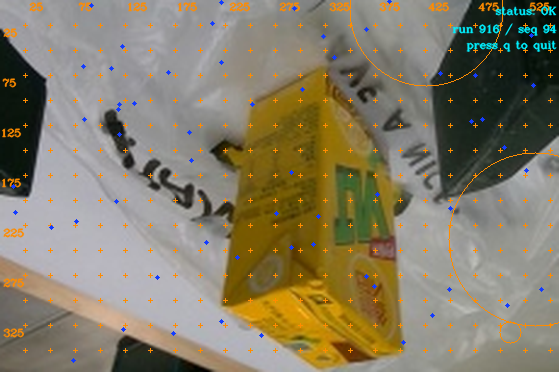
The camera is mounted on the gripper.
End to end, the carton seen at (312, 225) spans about 0.12 m.
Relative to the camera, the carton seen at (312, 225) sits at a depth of 0.18 m.
